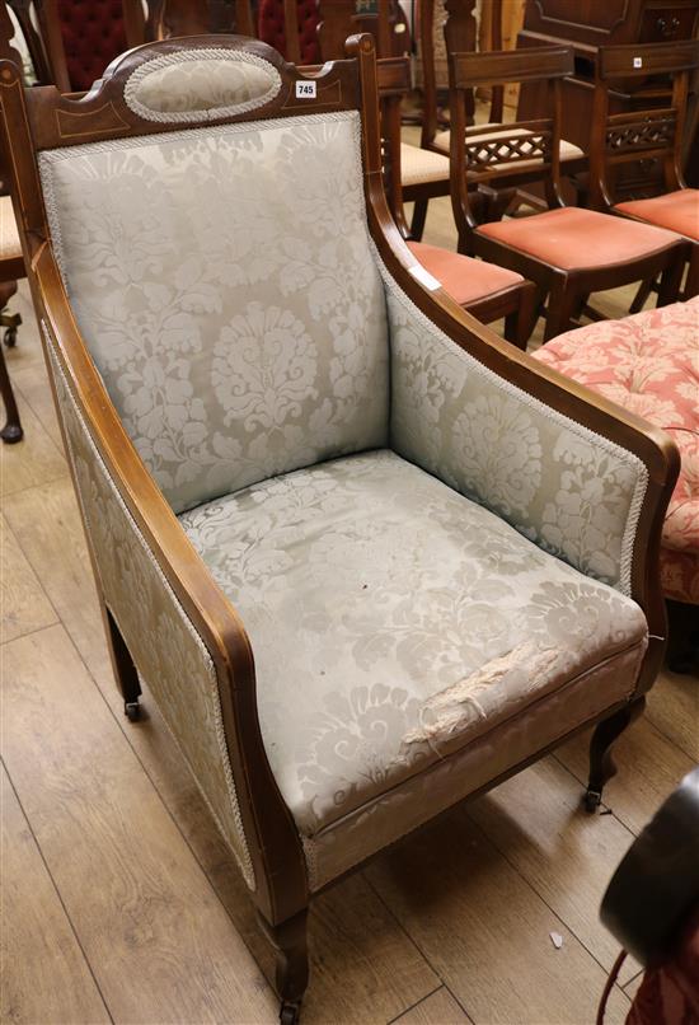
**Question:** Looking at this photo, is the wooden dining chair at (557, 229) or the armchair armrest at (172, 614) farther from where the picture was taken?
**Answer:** wooden dining chair

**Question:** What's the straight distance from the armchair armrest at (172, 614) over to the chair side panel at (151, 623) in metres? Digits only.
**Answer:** 0.10

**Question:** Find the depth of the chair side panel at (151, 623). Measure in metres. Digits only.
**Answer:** 1.21

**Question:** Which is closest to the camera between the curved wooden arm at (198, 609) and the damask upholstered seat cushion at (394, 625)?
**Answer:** curved wooden arm

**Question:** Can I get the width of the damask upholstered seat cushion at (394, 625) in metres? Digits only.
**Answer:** 0.45

